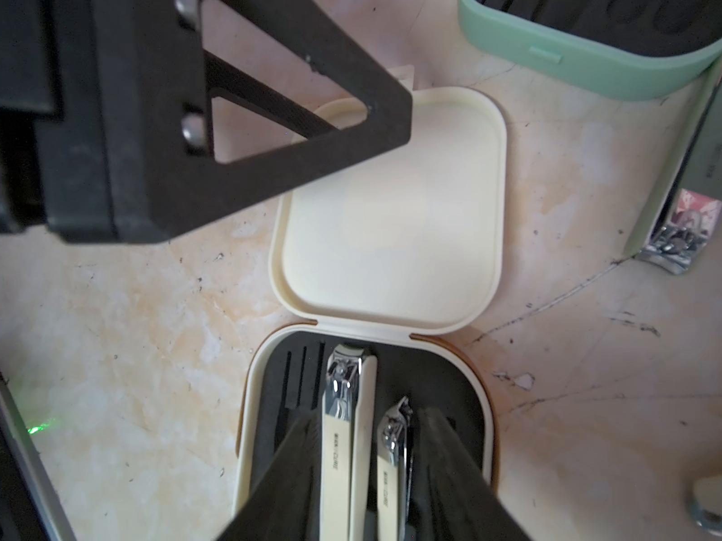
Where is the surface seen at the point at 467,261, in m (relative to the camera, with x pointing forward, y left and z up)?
(0.135, -0.048, 0.004)

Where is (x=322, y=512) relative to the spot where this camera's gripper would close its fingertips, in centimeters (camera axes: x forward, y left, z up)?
(3.1, 1.6, -4.3)

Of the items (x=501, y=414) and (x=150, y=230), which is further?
(x=501, y=414)

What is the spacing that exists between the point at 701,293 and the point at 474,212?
0.083 meters

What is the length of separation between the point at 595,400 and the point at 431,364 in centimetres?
6.3

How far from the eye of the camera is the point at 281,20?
2.91 inches

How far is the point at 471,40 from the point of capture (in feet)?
0.464

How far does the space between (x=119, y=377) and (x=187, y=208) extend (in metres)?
0.192

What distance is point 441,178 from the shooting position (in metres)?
0.142

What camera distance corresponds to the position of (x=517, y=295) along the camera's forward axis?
0.128 m

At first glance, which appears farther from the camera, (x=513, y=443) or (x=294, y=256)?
(x=294, y=256)

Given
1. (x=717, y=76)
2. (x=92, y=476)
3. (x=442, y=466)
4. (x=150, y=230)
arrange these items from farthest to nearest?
1. (x=92, y=476)
2. (x=717, y=76)
3. (x=442, y=466)
4. (x=150, y=230)

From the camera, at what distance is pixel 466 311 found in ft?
0.430

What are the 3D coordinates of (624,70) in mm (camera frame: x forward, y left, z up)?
(112, -99, 70)

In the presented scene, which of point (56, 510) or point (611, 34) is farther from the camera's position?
point (56, 510)

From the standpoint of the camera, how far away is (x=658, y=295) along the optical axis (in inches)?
4.46

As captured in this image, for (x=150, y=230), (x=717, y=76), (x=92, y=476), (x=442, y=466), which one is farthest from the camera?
(x=92, y=476)

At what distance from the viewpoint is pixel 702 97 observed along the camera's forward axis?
0.112 m

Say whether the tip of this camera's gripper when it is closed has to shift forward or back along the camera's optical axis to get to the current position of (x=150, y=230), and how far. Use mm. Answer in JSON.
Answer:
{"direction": "back", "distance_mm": 36}

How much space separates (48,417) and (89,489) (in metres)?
0.061

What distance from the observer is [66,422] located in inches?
8.07

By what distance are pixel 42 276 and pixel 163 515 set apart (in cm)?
19.3

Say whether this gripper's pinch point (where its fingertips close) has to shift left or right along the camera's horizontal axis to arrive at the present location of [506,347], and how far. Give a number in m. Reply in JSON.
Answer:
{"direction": "right", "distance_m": 0.060}

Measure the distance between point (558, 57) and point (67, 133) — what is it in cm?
16.0

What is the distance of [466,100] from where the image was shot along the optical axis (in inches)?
5.66

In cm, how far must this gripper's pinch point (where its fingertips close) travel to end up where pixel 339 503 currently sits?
4.8

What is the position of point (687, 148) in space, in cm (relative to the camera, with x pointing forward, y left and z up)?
(11.0, -11.9, 4.2)
